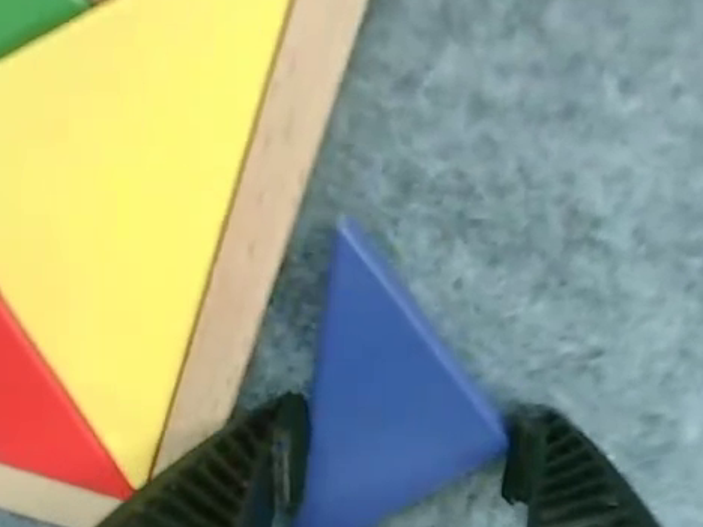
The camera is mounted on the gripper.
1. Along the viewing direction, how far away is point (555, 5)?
9.9 centimetres.
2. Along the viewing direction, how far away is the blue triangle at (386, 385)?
11.1 centimetres.
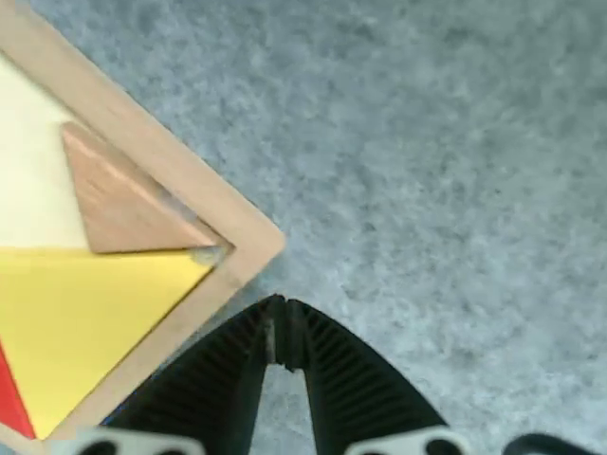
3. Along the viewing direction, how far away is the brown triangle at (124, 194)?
11.1 centimetres.
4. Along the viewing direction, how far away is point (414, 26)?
10.4 centimetres.
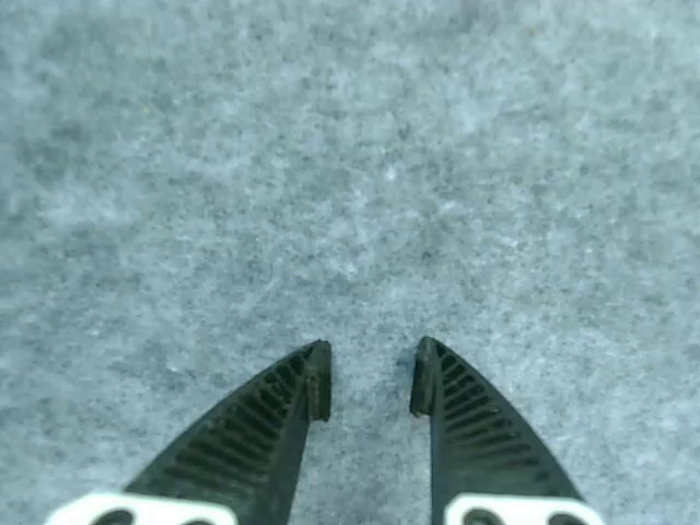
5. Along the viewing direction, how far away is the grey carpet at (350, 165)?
11.6 centimetres.
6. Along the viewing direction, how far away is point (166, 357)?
11.8 centimetres.
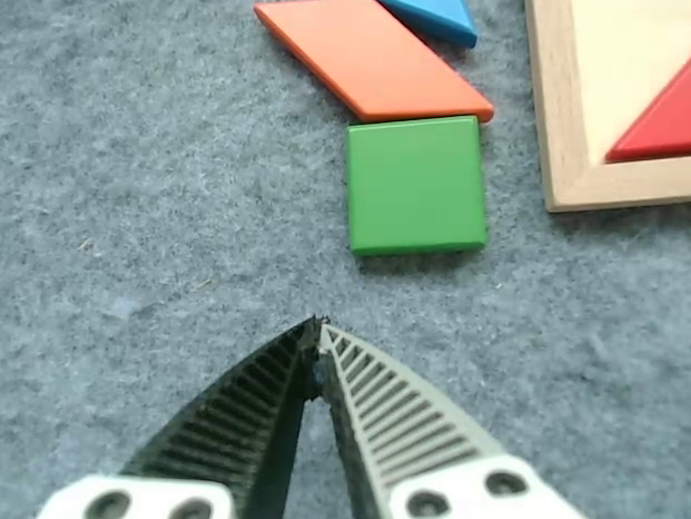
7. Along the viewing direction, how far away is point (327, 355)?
11.4 centimetres.
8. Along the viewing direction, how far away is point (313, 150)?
14.6 centimetres.
